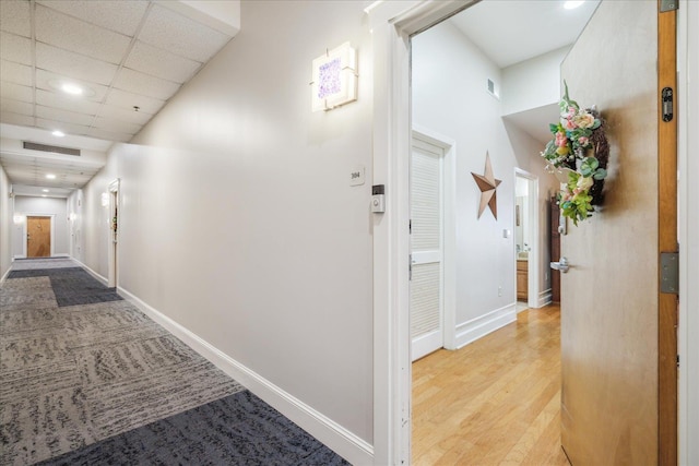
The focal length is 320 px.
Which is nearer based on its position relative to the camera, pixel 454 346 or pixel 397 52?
pixel 397 52

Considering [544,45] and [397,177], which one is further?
[544,45]

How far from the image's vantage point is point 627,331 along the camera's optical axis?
120cm

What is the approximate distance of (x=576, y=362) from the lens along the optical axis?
1.63 metres

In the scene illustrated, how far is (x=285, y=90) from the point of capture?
2.14 m

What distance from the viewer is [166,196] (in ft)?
12.9

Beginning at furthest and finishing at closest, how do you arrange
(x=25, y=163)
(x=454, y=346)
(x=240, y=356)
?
(x=25, y=163) > (x=454, y=346) > (x=240, y=356)

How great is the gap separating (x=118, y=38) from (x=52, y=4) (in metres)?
0.45

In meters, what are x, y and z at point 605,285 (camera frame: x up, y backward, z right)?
(-0.22, -1.35, 1.07)

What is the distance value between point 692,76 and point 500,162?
356 cm

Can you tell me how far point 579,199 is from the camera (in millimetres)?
1335

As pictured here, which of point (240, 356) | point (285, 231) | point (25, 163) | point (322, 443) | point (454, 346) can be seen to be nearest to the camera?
point (322, 443)

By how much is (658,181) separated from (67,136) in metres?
7.77

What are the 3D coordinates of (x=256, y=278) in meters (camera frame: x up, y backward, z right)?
(-0.34, -2.40, -0.70)

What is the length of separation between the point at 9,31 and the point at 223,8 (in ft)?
5.65

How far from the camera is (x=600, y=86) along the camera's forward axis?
1.40 m

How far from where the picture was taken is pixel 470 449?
181 centimetres

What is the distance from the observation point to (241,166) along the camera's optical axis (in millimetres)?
2561

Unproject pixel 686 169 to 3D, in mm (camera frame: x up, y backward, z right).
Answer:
(172, -876, 916)

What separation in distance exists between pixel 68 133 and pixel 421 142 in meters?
5.87

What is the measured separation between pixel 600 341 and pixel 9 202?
46.8 feet

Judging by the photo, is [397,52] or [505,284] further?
[505,284]

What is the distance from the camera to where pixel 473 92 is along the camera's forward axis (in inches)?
146
